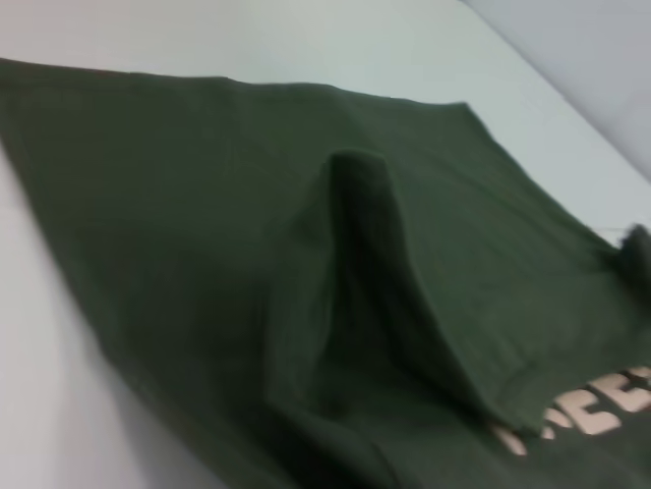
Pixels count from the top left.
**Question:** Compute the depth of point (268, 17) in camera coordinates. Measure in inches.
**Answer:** Roughly 24.5 inches

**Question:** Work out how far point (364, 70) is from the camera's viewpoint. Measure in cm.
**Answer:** Roughly 64.3 centimeters

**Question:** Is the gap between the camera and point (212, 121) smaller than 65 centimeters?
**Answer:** Yes

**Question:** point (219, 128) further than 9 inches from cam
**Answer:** Yes

